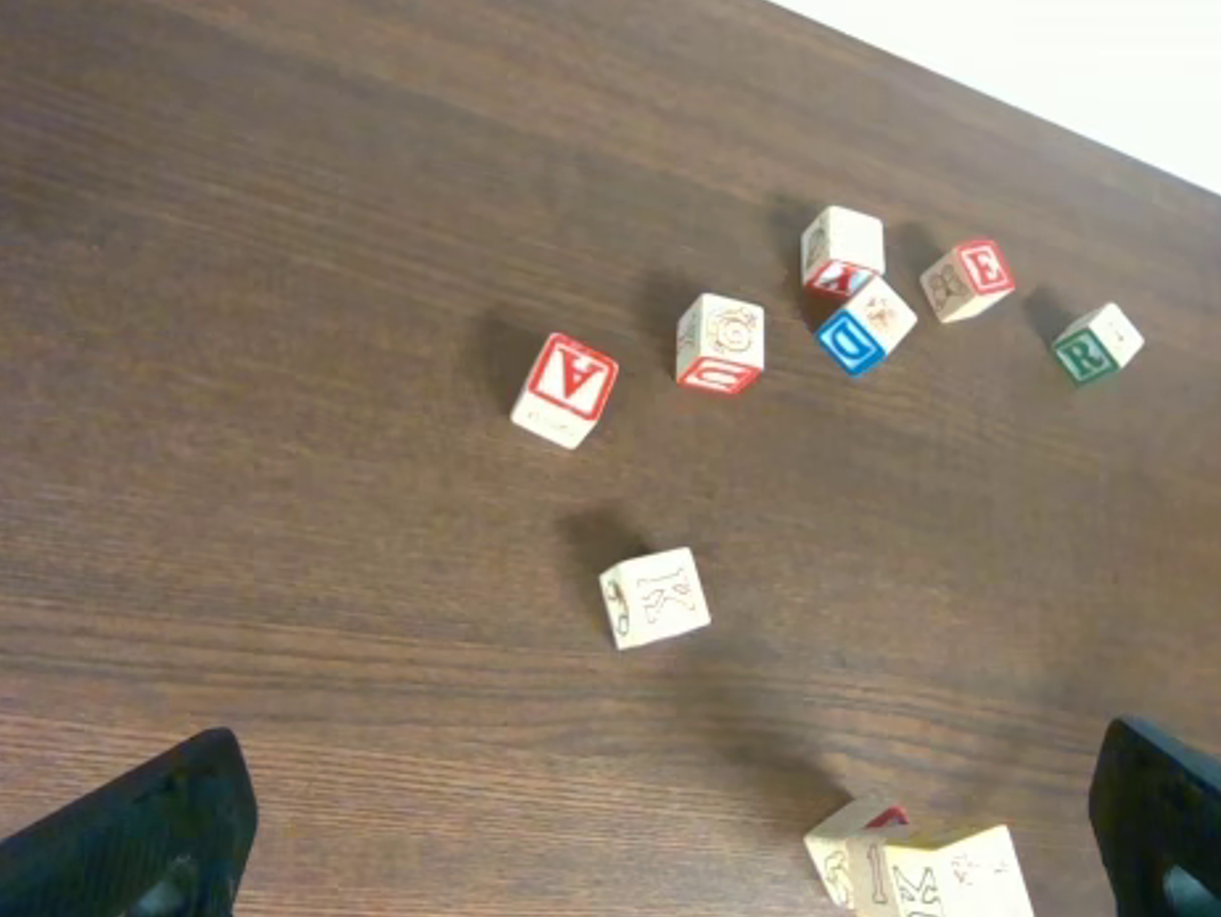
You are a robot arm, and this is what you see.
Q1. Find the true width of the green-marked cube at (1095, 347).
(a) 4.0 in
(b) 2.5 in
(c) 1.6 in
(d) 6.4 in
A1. c

